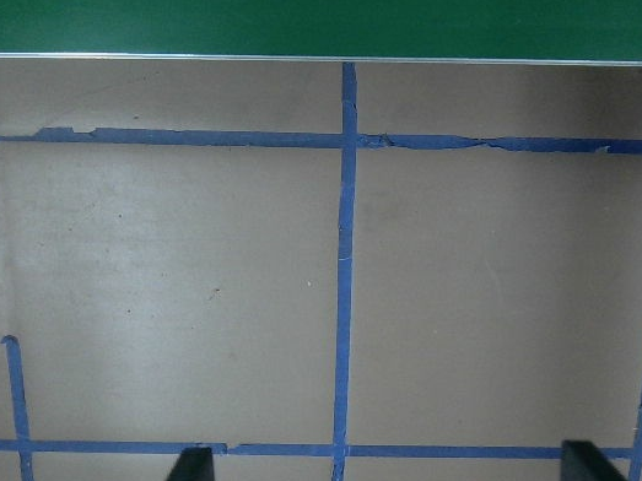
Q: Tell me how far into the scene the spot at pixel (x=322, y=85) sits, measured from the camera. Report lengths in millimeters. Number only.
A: 392
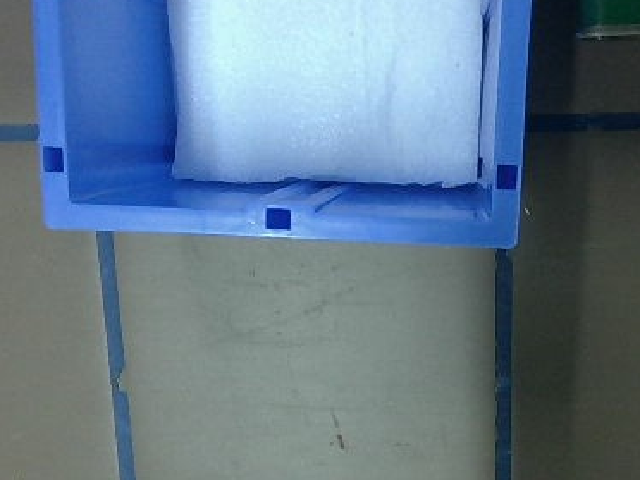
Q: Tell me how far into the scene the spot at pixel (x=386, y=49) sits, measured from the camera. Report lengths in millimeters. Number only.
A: 429
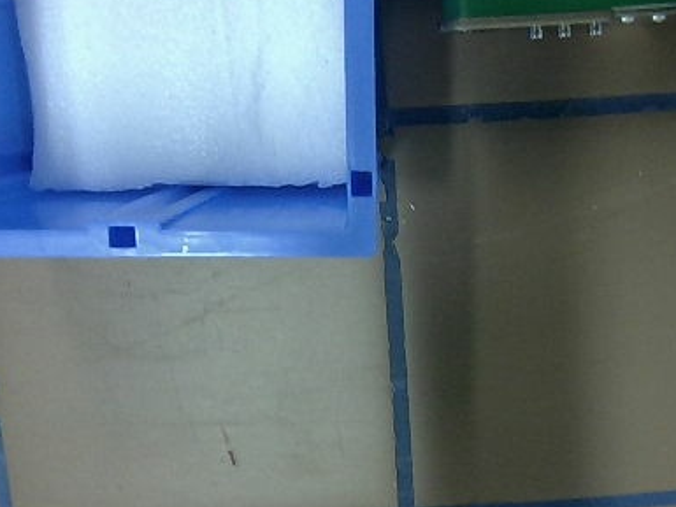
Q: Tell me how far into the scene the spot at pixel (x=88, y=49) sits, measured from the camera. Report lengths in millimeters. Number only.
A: 431
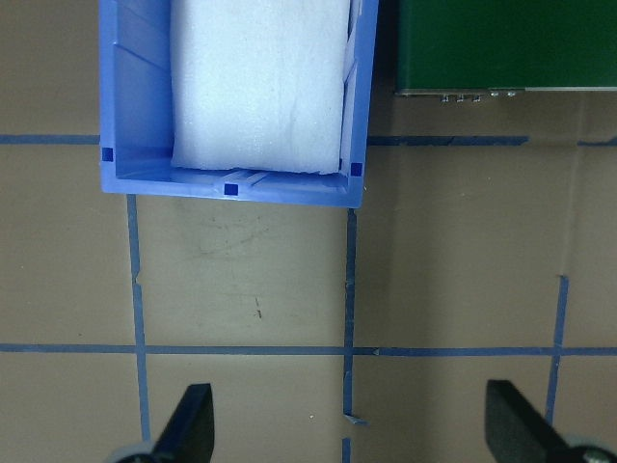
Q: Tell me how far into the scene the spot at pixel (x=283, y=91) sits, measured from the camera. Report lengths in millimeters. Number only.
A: 430
